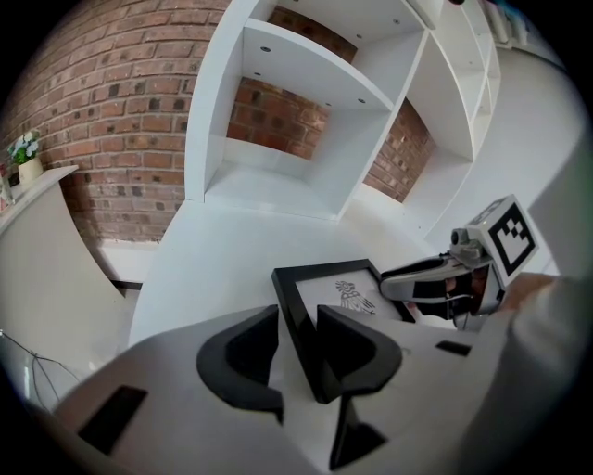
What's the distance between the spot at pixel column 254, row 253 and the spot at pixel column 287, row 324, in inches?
They're about 3.3in apart.
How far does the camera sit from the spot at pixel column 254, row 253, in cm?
15.6cm from the camera.
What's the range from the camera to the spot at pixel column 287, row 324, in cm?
11.4cm or so.
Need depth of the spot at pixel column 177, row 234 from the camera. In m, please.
Maybe 0.132m.
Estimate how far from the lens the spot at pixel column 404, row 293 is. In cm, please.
It's roughly 12.7cm from the lens.
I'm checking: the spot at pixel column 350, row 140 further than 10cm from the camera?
yes
